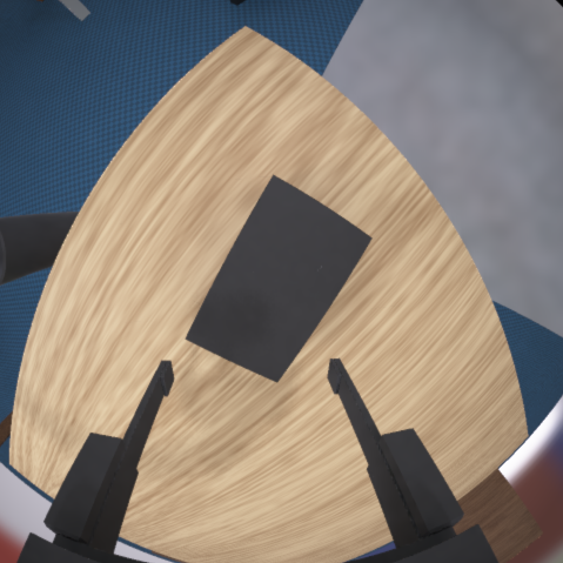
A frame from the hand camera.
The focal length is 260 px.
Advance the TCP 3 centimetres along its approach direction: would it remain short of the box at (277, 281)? yep
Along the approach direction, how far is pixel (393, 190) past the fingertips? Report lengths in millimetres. 116 millimetres
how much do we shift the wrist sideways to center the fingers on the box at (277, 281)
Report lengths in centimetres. 2.0 centimetres to the right
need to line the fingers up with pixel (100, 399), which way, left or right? left
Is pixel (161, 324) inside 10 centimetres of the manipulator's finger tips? nope
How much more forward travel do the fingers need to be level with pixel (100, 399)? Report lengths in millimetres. 115 millimetres
